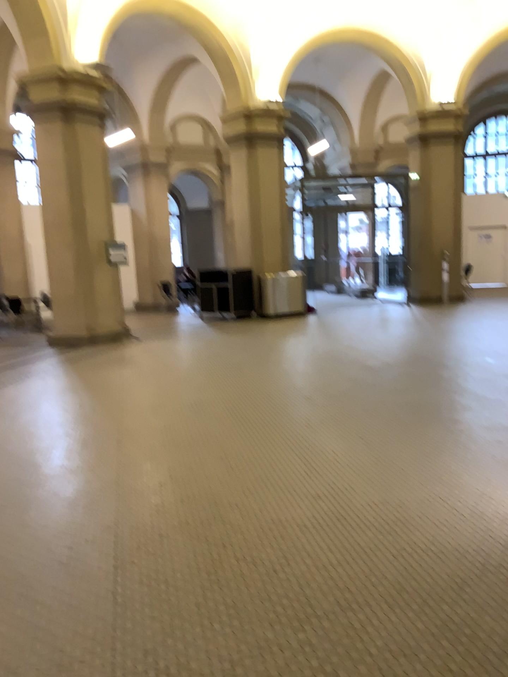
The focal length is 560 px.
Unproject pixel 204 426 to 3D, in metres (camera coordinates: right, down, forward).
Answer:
(-0.45, 0.78, 4.93)

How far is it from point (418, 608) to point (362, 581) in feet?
0.91

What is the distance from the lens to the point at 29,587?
104 inches

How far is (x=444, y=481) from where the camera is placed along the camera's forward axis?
3582 mm

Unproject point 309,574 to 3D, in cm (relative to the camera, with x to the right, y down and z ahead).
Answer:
(26, 111, 264)

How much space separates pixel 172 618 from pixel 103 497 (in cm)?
139

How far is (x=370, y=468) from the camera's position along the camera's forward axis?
12.7 feet

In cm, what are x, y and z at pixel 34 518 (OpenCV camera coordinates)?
(-132, 109, 338)

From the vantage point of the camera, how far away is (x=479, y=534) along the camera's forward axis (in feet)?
9.58

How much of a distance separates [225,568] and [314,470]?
1.29 meters

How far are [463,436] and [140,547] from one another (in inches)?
104

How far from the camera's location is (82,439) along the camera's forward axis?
4.71 metres

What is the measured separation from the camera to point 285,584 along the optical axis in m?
2.57

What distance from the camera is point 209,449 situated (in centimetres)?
437

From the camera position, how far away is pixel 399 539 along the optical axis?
9.53 ft

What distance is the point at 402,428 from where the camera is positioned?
15.1 ft

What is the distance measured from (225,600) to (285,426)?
2.42m
